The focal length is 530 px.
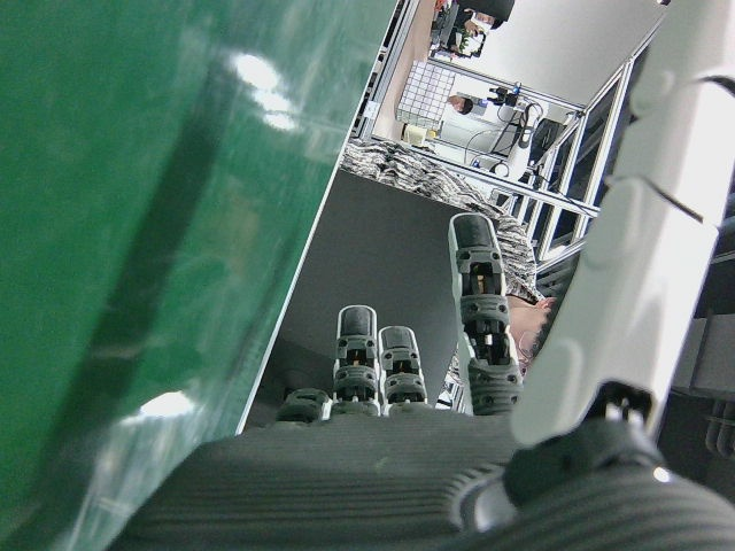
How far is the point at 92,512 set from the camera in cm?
11.8

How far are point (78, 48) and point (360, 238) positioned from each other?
0.526m

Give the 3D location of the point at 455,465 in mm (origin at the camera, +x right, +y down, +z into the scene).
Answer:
(13, 28, 81)

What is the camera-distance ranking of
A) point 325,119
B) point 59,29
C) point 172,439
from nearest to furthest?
1. point 59,29
2. point 172,439
3. point 325,119

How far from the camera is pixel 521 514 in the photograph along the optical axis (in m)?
0.065

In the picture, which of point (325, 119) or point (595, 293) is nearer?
point (595, 293)

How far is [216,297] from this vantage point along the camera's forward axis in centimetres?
15.1

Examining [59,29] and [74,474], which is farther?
[74,474]

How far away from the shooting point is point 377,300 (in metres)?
0.590

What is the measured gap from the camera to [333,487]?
7.7 centimetres

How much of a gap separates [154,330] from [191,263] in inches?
0.67

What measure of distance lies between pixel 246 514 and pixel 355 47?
198 millimetres

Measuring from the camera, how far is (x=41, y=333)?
7.5 cm

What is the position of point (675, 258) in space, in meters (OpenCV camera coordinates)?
(0.041, -0.003, 0.070)

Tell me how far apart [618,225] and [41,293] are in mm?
79

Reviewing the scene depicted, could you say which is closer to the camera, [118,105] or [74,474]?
[118,105]

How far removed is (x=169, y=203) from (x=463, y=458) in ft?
0.226

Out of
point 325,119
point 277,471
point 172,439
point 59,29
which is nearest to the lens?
point 59,29

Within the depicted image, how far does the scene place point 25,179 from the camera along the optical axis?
0.201ft

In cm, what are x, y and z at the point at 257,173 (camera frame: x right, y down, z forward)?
(-3.1, -2.9, 14.7)

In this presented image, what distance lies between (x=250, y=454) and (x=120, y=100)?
56 millimetres

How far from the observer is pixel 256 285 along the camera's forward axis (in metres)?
0.223

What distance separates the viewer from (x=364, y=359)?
8.88 inches
